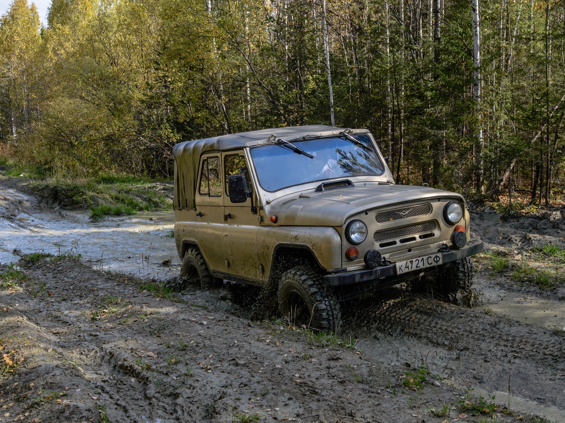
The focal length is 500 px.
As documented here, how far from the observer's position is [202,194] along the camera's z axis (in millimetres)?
6656

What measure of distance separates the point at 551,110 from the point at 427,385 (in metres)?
11.2

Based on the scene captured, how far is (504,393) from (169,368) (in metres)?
2.59

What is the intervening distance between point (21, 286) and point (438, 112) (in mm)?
11332

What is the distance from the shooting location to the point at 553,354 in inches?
160

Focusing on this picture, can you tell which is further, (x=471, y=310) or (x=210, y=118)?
(x=210, y=118)

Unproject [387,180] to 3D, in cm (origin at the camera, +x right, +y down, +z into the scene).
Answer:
(127, -37, 604)

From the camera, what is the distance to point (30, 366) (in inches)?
162

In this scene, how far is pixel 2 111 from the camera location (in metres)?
51.0

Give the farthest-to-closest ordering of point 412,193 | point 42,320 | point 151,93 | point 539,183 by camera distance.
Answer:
point 151,93, point 539,183, point 42,320, point 412,193

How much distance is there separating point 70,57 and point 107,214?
73.1ft

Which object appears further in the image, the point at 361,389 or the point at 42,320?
the point at 42,320

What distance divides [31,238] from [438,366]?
40.2ft

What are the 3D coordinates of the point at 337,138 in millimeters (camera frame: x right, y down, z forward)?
(668, -879, 6056)

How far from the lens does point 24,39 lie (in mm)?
45469

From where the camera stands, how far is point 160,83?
24155 millimetres

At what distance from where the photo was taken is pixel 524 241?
896 centimetres

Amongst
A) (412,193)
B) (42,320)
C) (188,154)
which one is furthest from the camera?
(188,154)

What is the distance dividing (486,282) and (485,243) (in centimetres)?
261

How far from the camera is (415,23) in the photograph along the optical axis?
20512 mm

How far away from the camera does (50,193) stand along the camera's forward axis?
20.0 metres

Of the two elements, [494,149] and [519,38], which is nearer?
[494,149]

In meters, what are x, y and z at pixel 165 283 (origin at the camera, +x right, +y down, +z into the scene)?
(-1.84, 1.14, 8.08)
